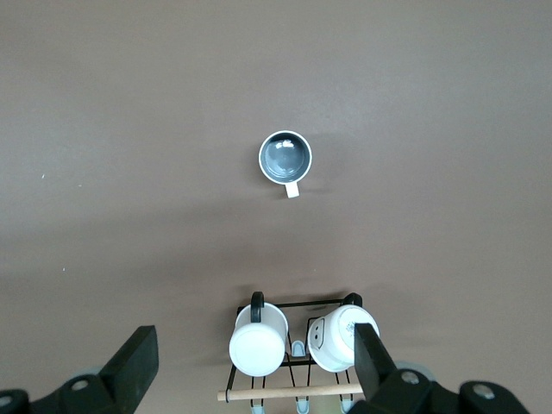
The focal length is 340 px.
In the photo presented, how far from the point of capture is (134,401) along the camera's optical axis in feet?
0.408

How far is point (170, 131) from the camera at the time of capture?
0.607m

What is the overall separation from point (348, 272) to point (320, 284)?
0.188 ft

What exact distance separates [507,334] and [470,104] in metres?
0.453

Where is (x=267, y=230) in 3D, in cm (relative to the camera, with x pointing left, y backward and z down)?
(2.0, -63.3, 4.2)

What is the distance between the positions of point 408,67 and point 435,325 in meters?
0.491

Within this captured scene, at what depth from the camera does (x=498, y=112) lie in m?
0.584

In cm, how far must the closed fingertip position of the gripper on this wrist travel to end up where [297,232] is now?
47.1

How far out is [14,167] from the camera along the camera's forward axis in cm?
62.6

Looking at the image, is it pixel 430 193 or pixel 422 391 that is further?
pixel 430 193

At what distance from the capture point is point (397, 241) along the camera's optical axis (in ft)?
2.064

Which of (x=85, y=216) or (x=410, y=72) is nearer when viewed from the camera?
(x=410, y=72)

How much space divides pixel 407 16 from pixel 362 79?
0.411 feet

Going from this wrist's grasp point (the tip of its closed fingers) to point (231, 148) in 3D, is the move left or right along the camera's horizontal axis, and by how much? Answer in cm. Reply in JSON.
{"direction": "left", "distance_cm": 7.4}

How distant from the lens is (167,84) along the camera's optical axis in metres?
0.593

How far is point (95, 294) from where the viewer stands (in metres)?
0.665

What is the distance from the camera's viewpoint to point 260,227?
633 millimetres

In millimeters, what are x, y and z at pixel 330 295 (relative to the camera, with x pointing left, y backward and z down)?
(-103, -651, 170)

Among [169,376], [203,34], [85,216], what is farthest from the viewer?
[169,376]

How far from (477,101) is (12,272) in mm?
941

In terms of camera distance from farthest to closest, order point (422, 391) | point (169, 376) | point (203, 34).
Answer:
point (169, 376), point (203, 34), point (422, 391)

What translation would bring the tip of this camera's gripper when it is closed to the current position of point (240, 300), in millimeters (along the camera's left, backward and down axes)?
(64, -495, 122)

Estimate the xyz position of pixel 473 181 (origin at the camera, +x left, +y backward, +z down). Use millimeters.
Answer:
(-357, -606, -49)

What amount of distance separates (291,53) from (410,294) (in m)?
0.500

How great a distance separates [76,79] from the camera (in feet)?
1.953

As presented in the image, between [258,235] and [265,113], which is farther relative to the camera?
[258,235]

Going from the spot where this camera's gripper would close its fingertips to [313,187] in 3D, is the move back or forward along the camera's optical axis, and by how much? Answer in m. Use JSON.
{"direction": "forward", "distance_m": 0.453}
